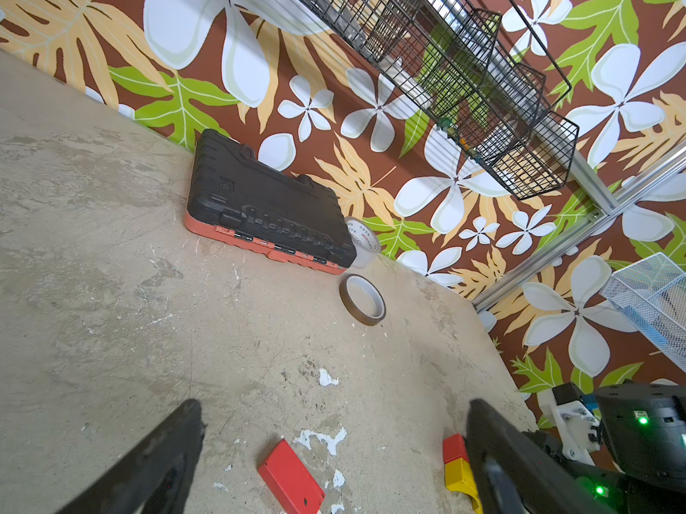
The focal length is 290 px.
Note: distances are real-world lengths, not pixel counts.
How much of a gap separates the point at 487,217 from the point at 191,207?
650 millimetres

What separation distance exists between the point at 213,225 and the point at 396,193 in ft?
1.324

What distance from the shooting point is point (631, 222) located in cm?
68.8

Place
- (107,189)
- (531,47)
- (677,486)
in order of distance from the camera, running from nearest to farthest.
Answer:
(677,486) → (107,189) → (531,47)

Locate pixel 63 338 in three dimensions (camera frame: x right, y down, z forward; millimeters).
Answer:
(-226, 61, 226)

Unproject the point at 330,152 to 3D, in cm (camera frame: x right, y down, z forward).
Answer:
(-2.6, -19.0, 55.8)

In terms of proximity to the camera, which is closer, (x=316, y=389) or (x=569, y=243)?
(x=316, y=389)

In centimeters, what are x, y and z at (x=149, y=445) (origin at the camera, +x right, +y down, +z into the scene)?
(-4.8, 4.4, 7.1)

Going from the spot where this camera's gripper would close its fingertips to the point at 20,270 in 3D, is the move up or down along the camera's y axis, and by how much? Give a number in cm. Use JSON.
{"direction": "up", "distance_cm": 3.9}

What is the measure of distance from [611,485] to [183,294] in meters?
0.445

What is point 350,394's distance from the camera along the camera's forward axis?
371mm

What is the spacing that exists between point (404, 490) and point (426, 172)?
0.513m

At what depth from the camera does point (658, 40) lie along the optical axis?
0.502 meters

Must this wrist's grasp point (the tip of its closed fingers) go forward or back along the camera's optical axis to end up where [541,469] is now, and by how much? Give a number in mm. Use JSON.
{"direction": "back", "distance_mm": 27}

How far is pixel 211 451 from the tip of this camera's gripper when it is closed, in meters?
0.211

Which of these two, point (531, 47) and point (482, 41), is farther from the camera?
point (531, 47)

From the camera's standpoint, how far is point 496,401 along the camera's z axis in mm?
585

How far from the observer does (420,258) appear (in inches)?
30.31

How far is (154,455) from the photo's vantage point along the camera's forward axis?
0.228ft

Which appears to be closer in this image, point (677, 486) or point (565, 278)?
point (677, 486)

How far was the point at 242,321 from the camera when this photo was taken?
33.9 centimetres

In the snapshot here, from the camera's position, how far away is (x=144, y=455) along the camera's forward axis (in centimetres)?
6.8

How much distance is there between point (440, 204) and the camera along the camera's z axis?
67.0 centimetres

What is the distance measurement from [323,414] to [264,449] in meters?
0.080

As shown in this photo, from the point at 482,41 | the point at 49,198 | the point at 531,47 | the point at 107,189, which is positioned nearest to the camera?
the point at 49,198

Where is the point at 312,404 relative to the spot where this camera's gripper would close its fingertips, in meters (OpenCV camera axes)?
(-0.032, 0.106, 0.234)

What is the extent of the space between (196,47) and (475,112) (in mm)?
481
